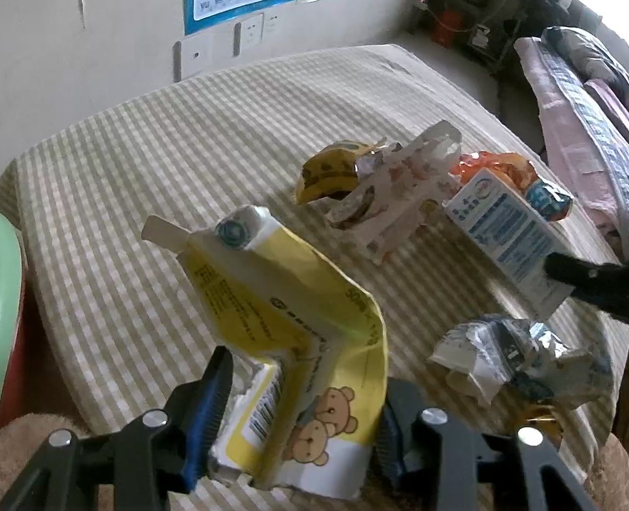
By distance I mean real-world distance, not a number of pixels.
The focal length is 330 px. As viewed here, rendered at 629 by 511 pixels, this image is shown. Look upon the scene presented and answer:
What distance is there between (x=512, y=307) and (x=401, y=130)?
0.659 ft

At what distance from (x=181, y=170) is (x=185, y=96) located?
10.7 cm

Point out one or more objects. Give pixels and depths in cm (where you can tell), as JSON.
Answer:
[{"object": "checked tablecloth", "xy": [135, 200], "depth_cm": 20.9}, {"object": "bed", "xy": [612, 120]}, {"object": "yellow wrapper", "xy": [330, 168], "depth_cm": 21.4}, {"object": "carton", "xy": [505, 233], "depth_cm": 21.3}]

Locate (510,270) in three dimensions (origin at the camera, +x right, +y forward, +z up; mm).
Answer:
(141, 209, -9)

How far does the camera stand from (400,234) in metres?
0.207

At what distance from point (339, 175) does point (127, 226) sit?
146 millimetres

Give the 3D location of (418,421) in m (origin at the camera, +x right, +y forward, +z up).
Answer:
(0.027, 0.074, -0.042)

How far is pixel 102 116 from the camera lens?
247mm

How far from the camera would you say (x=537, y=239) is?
0.202 meters

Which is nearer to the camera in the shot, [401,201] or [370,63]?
[401,201]

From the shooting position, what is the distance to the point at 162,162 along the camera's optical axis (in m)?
0.231

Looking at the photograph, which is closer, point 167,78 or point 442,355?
point 442,355

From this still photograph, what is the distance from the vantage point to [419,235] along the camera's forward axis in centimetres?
24.6

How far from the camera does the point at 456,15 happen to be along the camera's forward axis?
169.4 cm

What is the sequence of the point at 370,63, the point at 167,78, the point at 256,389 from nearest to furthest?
the point at 256,389, the point at 370,63, the point at 167,78

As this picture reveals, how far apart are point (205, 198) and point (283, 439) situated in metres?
0.178

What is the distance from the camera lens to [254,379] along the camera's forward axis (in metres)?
0.099

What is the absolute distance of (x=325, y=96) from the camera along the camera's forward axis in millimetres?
319
